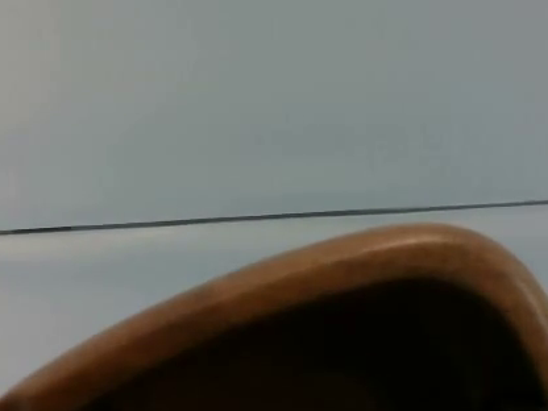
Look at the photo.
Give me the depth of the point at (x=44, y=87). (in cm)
Close to 51.0 cm.
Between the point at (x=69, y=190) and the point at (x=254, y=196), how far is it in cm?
Just about 12.4 cm.
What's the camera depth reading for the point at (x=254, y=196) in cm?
Depth: 55.4 cm.
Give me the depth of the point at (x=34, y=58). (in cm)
50.6 cm.
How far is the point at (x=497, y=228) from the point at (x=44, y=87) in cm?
Close to 32.5 cm.
